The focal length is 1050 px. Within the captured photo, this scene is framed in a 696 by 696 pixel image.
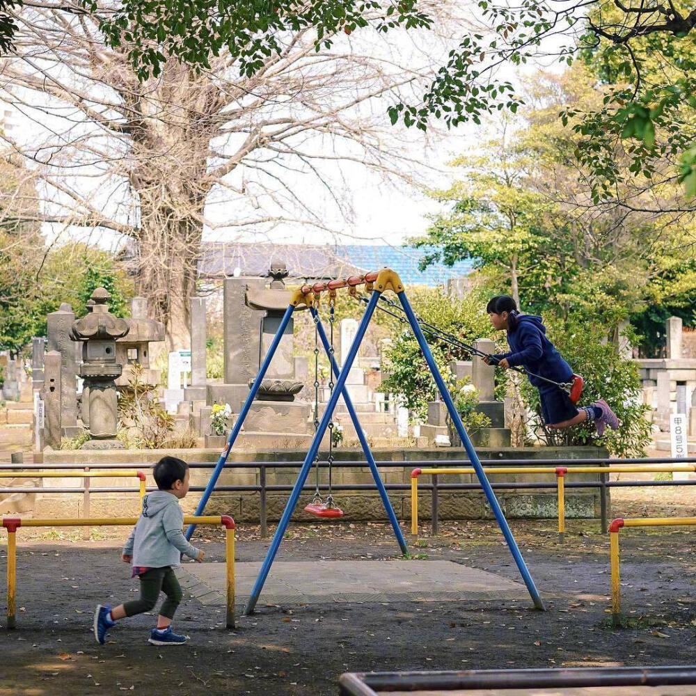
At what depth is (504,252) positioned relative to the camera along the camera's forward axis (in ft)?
123

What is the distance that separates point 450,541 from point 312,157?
42.1 feet

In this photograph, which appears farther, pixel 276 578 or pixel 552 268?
pixel 552 268

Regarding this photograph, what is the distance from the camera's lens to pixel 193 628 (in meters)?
7.56

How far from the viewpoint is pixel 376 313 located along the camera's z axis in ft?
124

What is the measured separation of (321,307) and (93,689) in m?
30.8

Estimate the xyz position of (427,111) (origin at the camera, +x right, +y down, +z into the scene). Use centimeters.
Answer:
(88, -261, 1155)

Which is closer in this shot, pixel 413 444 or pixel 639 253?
pixel 413 444

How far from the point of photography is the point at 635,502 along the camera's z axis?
1612 centimetres

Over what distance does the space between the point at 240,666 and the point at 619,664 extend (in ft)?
7.64

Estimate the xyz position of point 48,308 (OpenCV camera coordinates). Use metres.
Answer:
(-15.37, -2.02, 53.75)

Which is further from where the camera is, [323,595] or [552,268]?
[552,268]

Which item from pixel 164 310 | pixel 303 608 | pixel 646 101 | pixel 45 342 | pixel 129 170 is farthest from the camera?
pixel 45 342

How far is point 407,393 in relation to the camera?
70.8ft

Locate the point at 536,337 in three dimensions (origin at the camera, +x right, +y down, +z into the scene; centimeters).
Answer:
(165, -9, 920)

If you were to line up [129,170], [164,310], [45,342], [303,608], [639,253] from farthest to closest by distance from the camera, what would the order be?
[45,342] → [639,253] → [164,310] → [129,170] → [303,608]

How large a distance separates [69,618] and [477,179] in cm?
3162

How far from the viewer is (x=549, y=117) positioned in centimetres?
3675

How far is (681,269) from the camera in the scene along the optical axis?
1496 inches

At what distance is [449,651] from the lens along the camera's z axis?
6816mm

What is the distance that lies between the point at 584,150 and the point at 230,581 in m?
6.87

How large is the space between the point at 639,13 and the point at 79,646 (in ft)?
25.0

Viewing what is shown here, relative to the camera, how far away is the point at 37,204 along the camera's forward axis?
22750 mm
